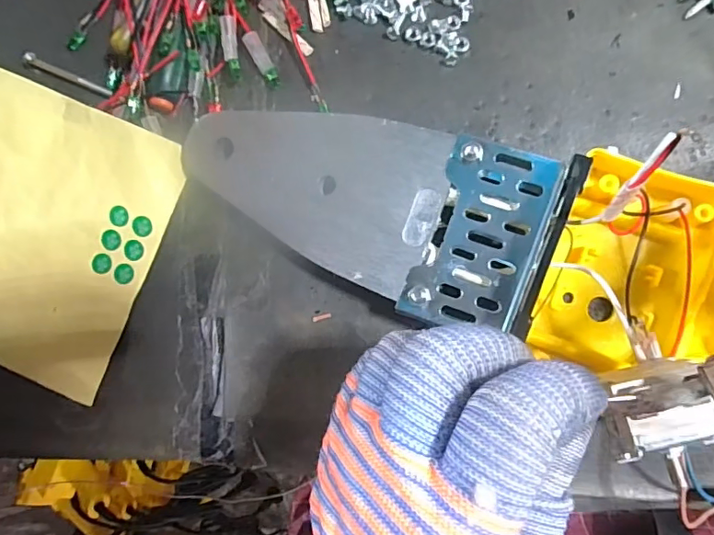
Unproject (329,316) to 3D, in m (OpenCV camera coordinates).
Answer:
(-0.012, 0.022, 0.236)

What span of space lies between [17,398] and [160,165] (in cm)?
13.2

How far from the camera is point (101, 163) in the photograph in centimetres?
24.5

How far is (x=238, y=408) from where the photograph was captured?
0.773 ft

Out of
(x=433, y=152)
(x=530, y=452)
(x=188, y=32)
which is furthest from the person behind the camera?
(x=188, y=32)

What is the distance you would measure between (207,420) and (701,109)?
0.855 feet

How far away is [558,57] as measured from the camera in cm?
23.5

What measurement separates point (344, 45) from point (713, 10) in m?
0.162

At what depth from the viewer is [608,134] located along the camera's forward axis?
0.748 ft

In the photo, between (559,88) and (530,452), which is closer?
(530,452)

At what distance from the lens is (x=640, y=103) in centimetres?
22.8

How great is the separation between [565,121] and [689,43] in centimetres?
6.3

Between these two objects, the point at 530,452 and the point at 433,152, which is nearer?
the point at 530,452

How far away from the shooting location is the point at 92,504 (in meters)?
0.673

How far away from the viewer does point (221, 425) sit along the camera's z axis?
23.7 centimetres

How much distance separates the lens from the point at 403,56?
23.9cm

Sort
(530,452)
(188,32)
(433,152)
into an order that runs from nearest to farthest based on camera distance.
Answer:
1. (530,452)
2. (433,152)
3. (188,32)

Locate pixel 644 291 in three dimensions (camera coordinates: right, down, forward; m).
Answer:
(0.121, 0.010, 0.217)

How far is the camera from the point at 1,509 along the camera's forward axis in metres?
1.090

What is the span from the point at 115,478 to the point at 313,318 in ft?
2.870

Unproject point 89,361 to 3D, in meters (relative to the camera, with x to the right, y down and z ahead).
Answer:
(-0.126, 0.045, 0.244)

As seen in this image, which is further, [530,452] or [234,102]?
[234,102]

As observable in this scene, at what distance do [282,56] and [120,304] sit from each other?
13.8 centimetres
